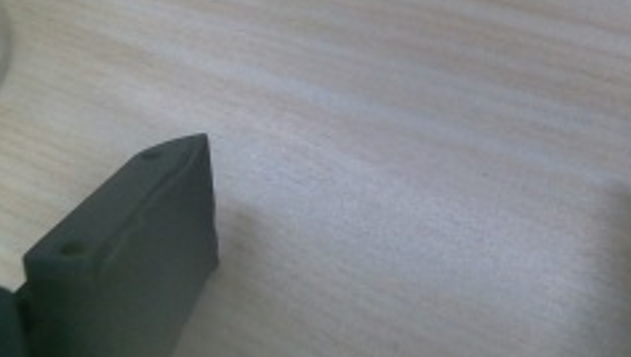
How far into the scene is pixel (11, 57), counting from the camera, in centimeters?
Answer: approximately 13.9 cm
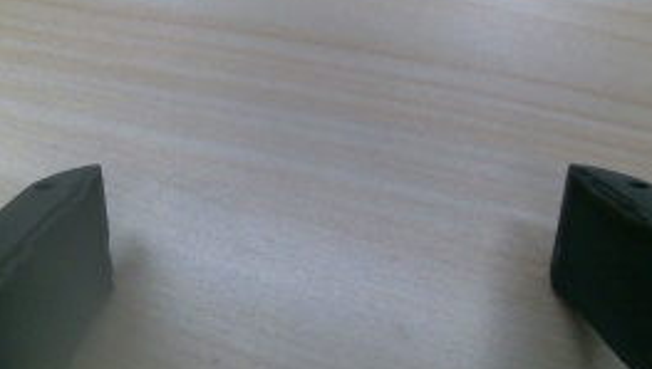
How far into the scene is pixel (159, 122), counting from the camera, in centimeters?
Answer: approximately 12.2 cm
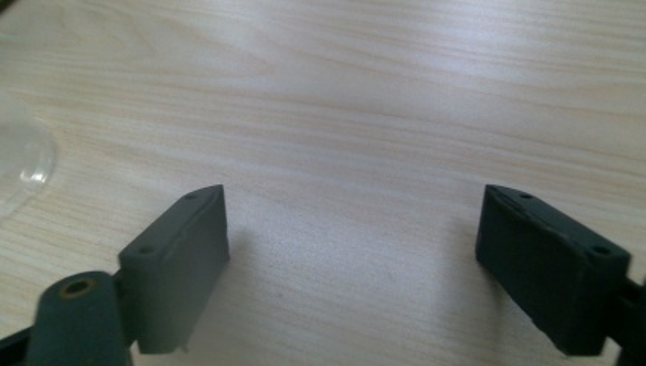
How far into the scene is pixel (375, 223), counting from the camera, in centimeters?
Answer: approximately 11.5 cm
